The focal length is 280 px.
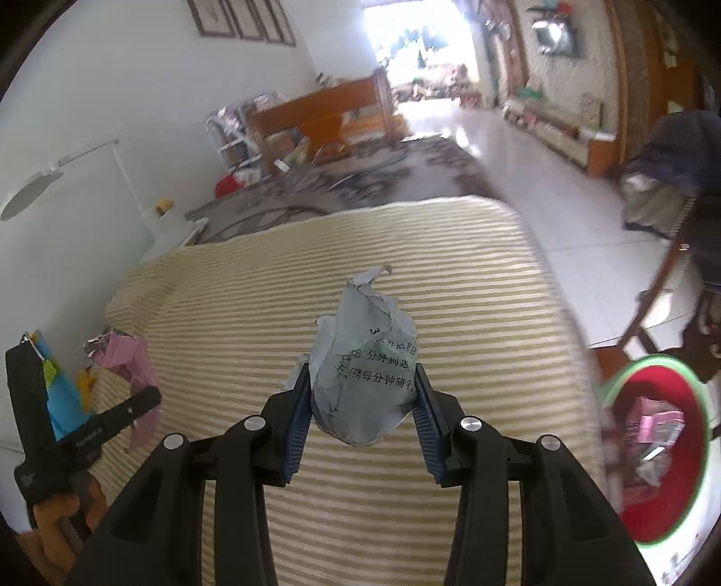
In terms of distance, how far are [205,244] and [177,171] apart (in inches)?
23.34

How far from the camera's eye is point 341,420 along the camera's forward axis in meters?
0.097

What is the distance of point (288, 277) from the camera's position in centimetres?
34.7

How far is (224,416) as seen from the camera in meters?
0.235

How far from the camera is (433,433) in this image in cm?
7.8

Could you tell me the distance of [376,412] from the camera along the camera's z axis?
0.098 meters

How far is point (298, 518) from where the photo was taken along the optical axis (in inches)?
6.22

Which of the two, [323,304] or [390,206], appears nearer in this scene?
[323,304]

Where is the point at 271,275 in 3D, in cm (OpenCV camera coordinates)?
(-12.4, -3.9, 36.3)

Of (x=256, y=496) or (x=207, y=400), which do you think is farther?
(x=207, y=400)

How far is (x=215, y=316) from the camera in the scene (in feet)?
1.123

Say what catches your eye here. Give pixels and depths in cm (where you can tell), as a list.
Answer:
- bin (654, 446)
- rug (361, 180): 49.6 cm
- paper ball (365, 383): 10.2 cm

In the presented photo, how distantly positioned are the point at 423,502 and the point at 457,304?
0.569ft

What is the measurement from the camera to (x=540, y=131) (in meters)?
2.037

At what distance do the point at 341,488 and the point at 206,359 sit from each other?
0.224 m

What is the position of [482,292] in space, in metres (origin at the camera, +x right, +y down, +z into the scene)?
(0.116, -0.011, 0.249)

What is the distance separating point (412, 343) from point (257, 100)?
5.557 feet

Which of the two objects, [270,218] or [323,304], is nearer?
[323,304]
